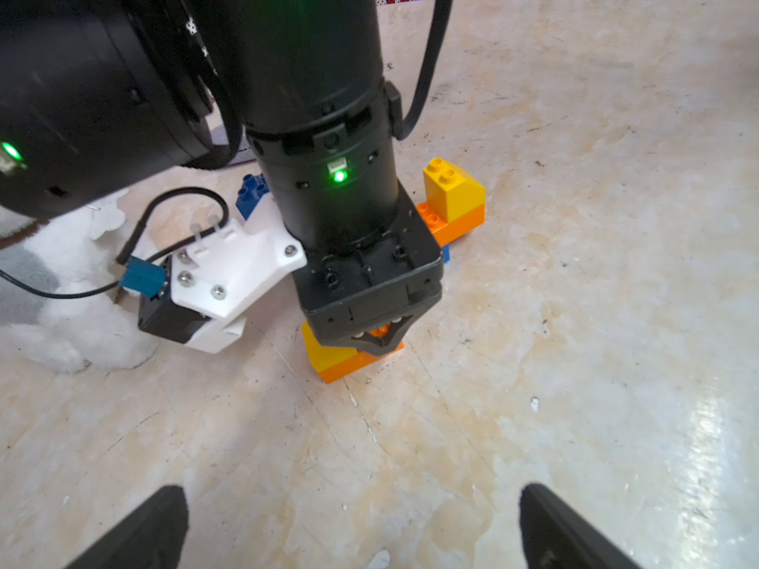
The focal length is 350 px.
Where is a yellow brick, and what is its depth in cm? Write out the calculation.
Pixel: (455, 194)
Edges: (424, 169), (471, 210)
Size in pixels = √((471 − 424)² + (210 − 169)²) = 62 px
Physical size ≈ 4.4 cm
Depth = focal length × physical size ÷ size in pixels = 350 × 4.4 ÷ 62 = 24.8 cm
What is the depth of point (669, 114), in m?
0.305
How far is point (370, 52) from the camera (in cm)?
10.5
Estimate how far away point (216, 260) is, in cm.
16.9
